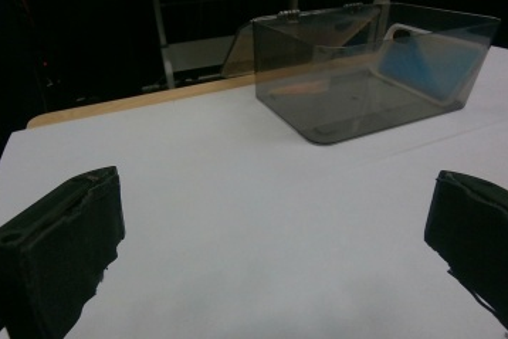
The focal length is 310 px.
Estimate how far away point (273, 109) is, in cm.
38.5
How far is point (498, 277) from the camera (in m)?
0.069
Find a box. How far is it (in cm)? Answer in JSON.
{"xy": [368, 67], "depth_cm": 28.3}
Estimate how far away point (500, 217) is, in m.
0.067
